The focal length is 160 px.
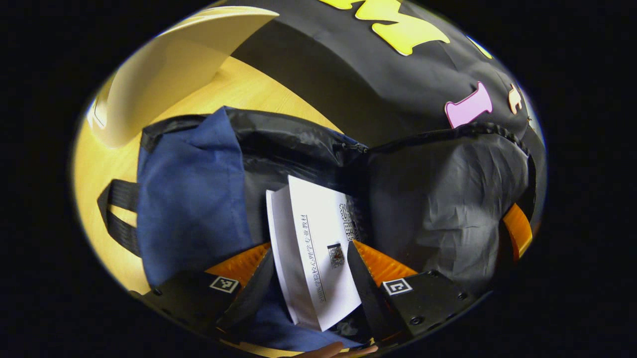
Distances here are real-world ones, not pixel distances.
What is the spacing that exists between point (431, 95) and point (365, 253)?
1.599 feet

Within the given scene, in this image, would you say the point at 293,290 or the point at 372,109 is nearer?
the point at 293,290

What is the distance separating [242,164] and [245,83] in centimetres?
25.5

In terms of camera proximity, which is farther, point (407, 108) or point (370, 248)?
point (407, 108)

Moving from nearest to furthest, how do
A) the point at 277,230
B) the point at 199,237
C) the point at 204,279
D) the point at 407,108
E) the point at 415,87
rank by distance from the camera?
1. the point at 204,279
2. the point at 199,237
3. the point at 277,230
4. the point at 415,87
5. the point at 407,108

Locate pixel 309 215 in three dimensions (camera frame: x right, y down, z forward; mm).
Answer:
(-7, 33, 132)

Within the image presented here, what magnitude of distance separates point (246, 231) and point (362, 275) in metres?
0.103

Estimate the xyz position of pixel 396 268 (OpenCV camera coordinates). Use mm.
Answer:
(57, 71, 86)

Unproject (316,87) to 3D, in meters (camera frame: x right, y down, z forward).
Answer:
(-0.003, -0.294, 0.366)

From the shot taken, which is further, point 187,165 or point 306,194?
point 306,194

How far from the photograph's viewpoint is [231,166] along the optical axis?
121mm

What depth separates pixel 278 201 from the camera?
130mm

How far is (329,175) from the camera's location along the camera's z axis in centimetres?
21.1

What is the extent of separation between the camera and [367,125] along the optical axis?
45.0cm

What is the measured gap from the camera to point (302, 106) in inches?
15.25

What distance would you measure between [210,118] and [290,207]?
0.377 ft

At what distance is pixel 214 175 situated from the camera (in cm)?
10.9

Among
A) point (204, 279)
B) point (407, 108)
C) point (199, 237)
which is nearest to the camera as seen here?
point (204, 279)

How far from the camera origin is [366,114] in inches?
16.44

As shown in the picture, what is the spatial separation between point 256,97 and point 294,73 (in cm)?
17.2

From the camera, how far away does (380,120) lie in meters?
0.422

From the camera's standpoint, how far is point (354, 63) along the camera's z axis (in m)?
0.291

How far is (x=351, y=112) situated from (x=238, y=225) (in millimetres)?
443
